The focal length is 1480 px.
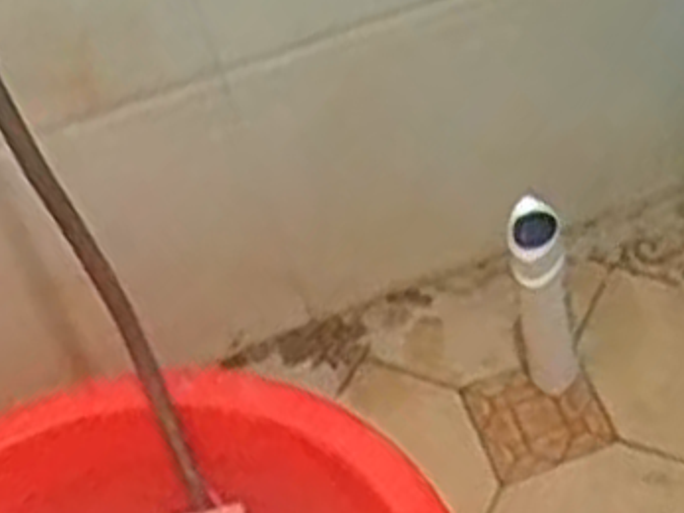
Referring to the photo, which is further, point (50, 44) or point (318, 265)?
point (318, 265)

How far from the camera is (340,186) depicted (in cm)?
110.5

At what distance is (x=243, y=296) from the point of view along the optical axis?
1.15 m

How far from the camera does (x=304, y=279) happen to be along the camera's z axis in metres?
1.16

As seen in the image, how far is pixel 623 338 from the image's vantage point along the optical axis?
1.08m

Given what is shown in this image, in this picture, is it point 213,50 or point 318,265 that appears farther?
point 318,265

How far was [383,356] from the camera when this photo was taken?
45.34 inches

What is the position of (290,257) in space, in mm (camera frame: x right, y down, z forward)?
(-38, 1, 1135)

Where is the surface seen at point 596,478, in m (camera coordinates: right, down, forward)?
(0.184, 0.161, 1.058)

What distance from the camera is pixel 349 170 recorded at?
3.597 ft

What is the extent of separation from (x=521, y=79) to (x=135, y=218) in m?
0.29

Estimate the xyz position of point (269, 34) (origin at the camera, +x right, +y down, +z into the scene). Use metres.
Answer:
(-0.047, -0.145, 0.986)

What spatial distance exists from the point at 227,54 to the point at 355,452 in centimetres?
27.3

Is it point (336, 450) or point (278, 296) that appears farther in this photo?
point (278, 296)

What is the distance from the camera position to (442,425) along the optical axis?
1112 millimetres

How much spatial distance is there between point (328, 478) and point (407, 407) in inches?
7.09

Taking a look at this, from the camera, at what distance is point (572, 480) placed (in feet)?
3.49

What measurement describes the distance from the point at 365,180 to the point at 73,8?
0.27m

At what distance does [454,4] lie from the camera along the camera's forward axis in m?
1.00

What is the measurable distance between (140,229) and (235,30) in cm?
16.8

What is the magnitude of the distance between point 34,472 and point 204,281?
206 millimetres
